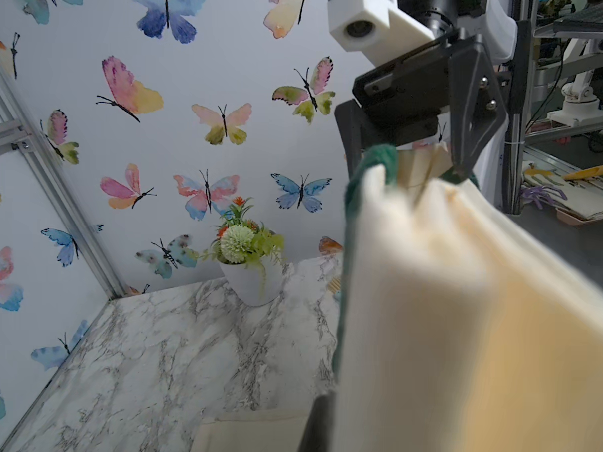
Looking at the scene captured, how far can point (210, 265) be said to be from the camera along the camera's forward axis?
897mm

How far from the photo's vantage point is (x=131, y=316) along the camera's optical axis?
78.9cm

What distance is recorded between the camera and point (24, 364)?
66.0 cm

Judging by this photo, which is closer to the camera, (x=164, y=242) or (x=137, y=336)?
(x=137, y=336)

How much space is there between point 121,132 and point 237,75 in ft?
0.898

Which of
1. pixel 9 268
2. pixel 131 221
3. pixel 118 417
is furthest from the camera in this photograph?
pixel 131 221

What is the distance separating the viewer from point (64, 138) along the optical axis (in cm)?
75.4

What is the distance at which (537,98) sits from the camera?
2.275ft

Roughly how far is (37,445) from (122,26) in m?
0.678

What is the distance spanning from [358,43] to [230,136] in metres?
0.575

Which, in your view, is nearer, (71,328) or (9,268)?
(9,268)

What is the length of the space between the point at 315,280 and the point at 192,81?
467 millimetres

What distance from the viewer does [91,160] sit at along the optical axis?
774mm

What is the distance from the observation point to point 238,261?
0.641 meters

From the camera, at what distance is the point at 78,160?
0.773 m

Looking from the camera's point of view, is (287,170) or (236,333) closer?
(236,333)

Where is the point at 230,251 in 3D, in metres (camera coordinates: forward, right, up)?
(0.628, -0.124, -0.043)

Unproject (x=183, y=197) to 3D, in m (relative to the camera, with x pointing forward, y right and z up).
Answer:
(0.815, -0.269, 0.062)

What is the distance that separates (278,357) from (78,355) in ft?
1.370

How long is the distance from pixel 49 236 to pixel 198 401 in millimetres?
475

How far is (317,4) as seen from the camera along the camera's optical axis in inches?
25.42

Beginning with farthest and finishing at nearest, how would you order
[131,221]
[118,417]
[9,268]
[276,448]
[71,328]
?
[131,221] > [71,328] > [9,268] > [118,417] > [276,448]

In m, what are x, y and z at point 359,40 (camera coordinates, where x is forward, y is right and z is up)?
(0.215, 0.039, 0.114)
